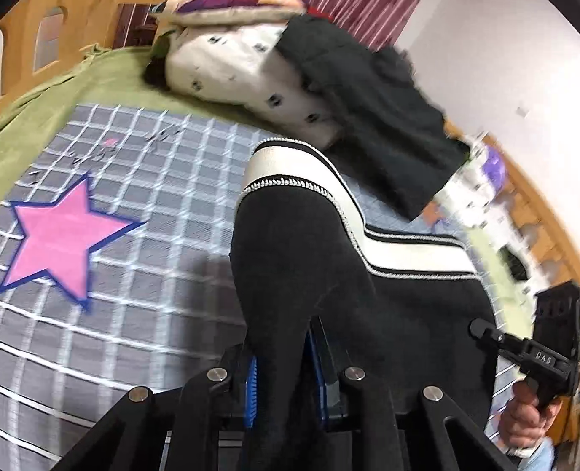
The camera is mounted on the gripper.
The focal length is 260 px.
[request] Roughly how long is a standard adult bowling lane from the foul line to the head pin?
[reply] A standard bowling lane is about 18 metres (60 feet) from the foul line to the head pin.
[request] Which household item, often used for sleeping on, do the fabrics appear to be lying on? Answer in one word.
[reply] Bed
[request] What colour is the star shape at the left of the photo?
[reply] Pink with a blue outline
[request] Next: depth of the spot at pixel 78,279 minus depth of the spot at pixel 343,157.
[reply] -0.37 m
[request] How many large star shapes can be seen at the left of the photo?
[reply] There is one large star shape.
